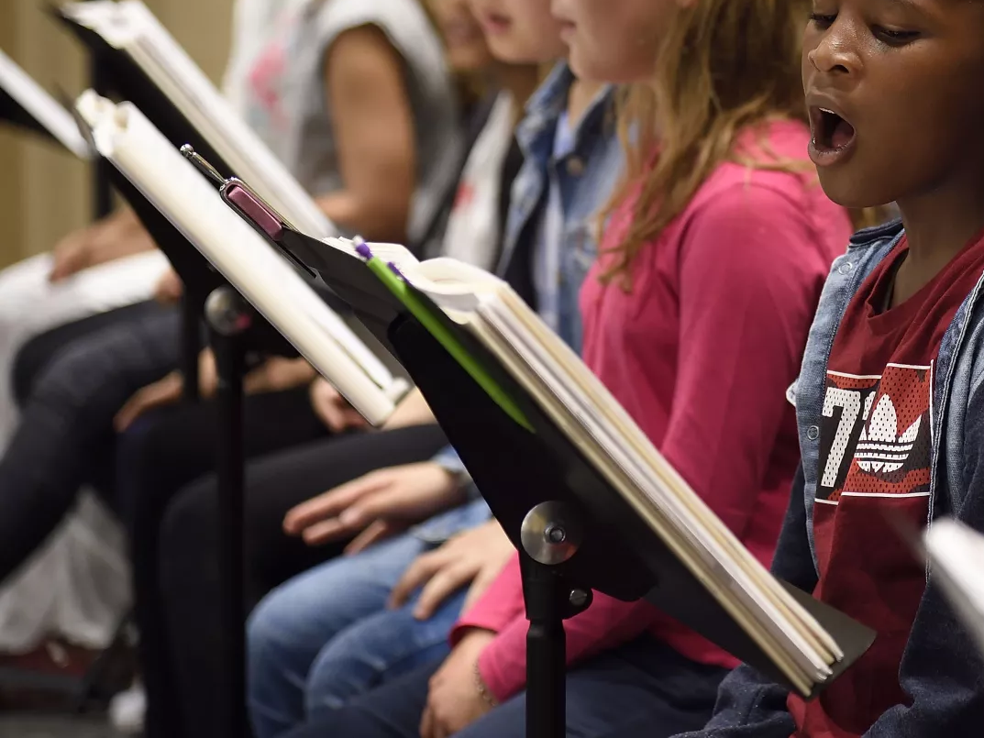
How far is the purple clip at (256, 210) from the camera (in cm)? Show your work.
Opposite edges: (224, 183), (281, 235)
Physical size: about 4.0 cm
Apparent size = sqrt((281 - 224)^2 + (235 - 183)^2) = 77 px
Focal length: about 7510 px
Depth = focal length * physical size / apparent size = 7510 * 4.0 / 77 = 390.1 cm
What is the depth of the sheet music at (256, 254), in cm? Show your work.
Opposite edges: (81, 95), (394, 409)
Physical size: about 25.2 cm
Apparent size = sqrt((394 - 81)^2 + (409 - 95)^2) = 443 px
Depth = focal length * physical size / apparent size = 7510 * 25.2 / 443 = 427.2 cm
